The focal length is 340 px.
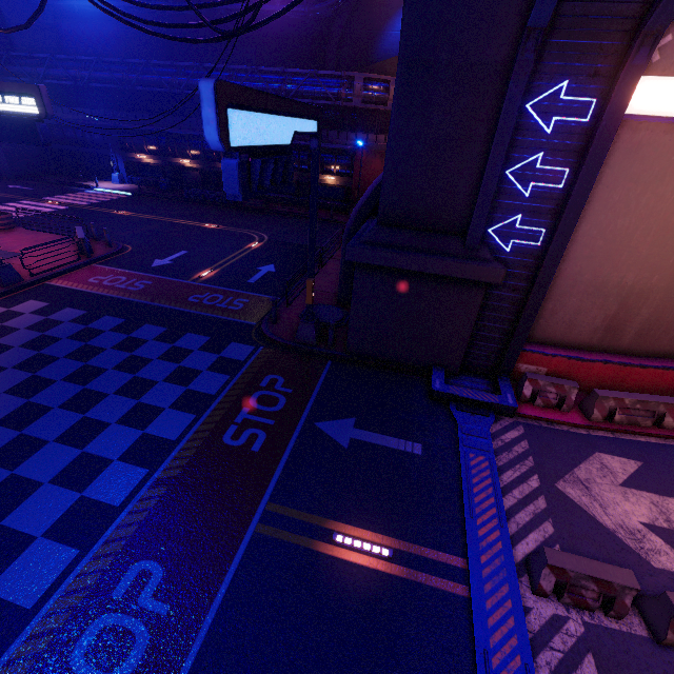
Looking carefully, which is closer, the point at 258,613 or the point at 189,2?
the point at 258,613

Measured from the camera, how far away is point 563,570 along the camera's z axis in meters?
5.88

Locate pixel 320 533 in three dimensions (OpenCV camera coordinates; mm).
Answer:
(-331, 3984, 6836)

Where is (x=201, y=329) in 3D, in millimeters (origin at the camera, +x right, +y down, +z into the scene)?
(-5255, -307, 13086)

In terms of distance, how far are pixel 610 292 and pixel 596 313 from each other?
72 centimetres

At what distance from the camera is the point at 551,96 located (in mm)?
7652

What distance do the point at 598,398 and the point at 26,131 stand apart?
19.5m

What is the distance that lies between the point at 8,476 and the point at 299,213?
27.4 metres

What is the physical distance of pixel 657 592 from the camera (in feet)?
20.9

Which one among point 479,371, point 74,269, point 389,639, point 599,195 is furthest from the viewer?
point 74,269

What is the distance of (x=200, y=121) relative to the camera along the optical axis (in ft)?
105

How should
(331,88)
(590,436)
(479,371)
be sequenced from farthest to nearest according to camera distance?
(331,88)
(479,371)
(590,436)

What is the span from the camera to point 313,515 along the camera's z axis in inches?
281

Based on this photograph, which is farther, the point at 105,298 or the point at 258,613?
the point at 105,298

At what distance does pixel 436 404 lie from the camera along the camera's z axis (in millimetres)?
10391

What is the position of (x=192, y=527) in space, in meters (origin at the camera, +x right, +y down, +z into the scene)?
(-2.90, 3.81, 6.75)

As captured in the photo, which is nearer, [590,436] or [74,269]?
[590,436]

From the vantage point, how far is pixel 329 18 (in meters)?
43.0

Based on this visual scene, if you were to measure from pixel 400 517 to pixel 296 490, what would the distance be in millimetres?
2352

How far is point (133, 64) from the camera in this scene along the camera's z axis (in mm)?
30625

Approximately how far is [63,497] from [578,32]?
47.3 ft

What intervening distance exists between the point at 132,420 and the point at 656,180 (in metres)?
14.9

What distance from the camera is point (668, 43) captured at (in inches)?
273
